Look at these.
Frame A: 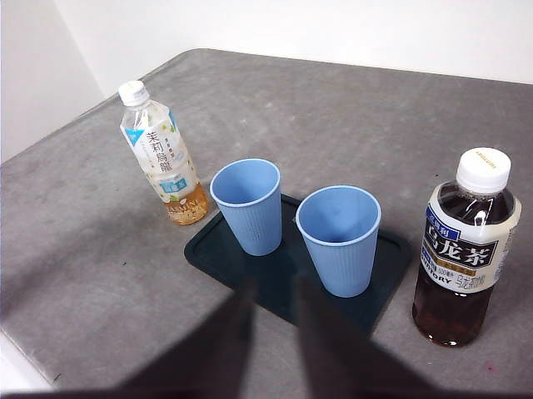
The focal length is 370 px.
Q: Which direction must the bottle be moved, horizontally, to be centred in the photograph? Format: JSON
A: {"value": "left"}
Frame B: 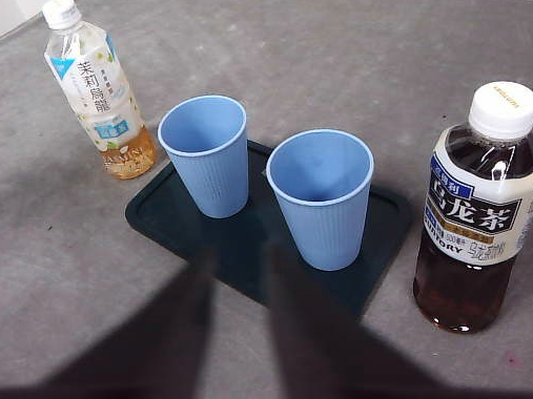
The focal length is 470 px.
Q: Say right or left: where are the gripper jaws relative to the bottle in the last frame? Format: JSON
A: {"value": "left"}
